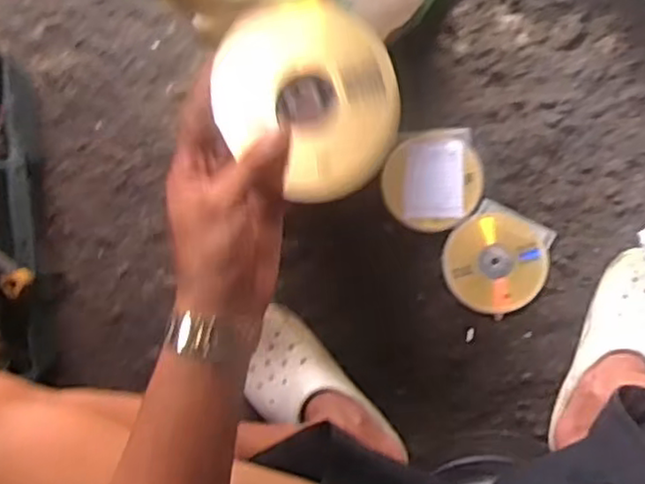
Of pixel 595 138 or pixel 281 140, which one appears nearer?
pixel 281 140

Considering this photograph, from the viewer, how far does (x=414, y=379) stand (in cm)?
81.3

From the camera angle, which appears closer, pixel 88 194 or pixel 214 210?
pixel 214 210

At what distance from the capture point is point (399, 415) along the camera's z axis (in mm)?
814

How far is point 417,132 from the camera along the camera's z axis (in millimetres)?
817

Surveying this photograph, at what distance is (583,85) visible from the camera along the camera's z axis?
0.788m

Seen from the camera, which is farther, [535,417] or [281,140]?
[535,417]

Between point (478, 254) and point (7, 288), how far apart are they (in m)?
0.562

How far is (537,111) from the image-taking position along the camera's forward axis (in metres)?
0.800

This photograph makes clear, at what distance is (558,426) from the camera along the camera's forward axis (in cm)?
72.4

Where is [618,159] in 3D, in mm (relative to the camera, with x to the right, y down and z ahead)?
(349, -97, 784)

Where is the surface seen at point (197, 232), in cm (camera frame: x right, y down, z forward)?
(-7.5, -0.6, 39.4)

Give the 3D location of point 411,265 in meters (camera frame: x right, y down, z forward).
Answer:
(0.109, 0.029, 0.811)

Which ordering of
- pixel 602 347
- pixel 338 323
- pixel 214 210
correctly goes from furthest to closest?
pixel 338 323 > pixel 602 347 > pixel 214 210

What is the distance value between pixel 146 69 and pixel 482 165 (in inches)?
17.92

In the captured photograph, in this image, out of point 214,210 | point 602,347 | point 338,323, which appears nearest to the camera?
point 214,210

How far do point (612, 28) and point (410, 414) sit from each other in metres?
0.519

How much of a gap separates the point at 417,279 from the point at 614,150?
27.7 cm

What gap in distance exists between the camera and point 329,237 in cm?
83.2

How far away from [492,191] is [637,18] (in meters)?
0.259

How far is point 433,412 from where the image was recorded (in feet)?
2.663

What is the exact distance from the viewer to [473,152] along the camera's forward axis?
2.640 feet

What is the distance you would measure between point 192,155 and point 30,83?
0.531 meters
